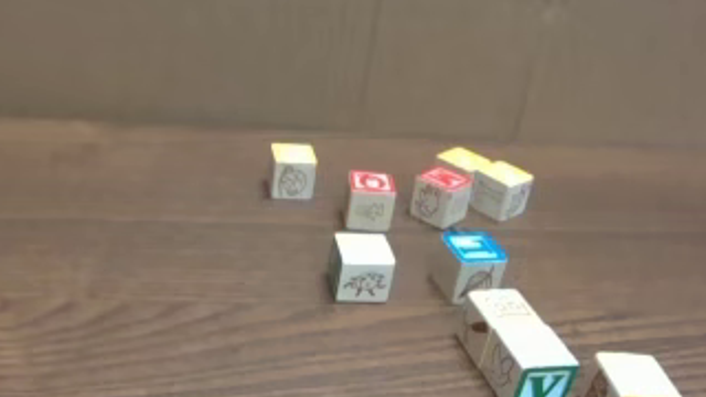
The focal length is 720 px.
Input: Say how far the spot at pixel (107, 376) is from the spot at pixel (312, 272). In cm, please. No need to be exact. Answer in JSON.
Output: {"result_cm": 14}
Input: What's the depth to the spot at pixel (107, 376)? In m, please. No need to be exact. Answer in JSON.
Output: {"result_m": 0.33}
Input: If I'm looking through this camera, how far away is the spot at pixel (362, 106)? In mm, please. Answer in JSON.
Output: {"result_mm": 631}
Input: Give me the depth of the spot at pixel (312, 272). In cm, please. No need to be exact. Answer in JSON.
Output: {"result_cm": 43}
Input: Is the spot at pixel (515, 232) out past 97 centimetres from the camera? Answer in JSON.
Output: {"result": false}
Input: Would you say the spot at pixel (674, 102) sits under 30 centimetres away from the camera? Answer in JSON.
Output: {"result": false}
